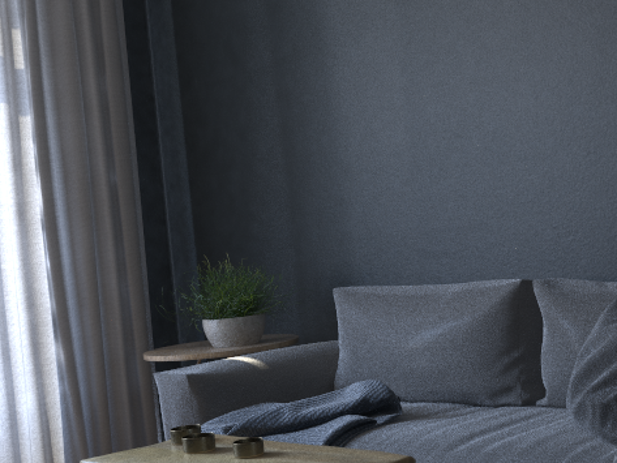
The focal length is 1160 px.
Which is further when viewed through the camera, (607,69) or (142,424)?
(142,424)

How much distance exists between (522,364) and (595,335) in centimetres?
54

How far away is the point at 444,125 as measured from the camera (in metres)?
4.04

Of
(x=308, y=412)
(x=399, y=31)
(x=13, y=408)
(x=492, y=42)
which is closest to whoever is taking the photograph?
(x=308, y=412)

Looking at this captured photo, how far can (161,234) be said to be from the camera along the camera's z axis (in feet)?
17.5

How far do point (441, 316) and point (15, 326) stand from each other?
1.84m

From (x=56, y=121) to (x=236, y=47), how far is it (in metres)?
0.80

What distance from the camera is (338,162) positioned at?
4.46 meters

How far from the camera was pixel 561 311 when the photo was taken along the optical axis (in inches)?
128

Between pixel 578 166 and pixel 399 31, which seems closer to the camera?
pixel 578 166

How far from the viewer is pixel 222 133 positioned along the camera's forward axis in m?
5.00

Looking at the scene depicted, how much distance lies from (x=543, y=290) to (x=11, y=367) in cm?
223

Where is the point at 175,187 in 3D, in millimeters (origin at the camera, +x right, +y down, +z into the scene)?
(-600, -202, 5286)

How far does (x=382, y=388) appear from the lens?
3.42 m

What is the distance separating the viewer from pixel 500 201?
387 centimetres

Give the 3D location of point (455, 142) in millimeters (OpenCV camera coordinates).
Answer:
(515, -310, 4006)

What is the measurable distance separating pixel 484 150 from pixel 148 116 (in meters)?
1.95

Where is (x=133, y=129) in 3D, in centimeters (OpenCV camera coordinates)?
(-76, -44, 508)

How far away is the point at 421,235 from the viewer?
4160 mm

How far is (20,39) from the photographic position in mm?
4692

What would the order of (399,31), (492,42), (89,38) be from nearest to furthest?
1. (492,42)
2. (399,31)
3. (89,38)

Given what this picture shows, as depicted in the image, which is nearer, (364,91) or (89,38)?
(364,91)

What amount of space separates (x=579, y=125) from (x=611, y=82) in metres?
0.18
